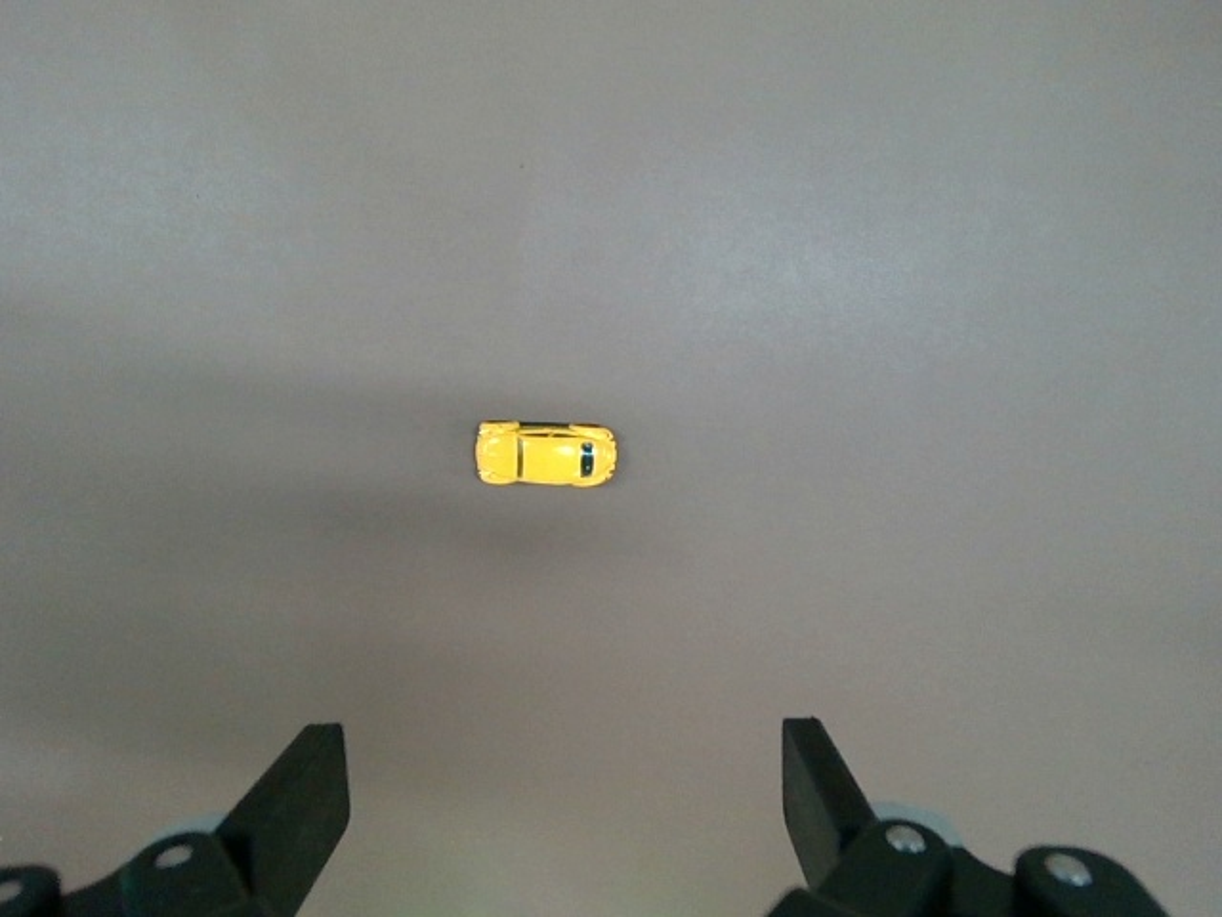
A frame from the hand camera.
Physically, the yellow beetle car at (516, 453) is about 101 millimetres in length.
The yellow beetle car at (516, 453) measures 43 millimetres across.
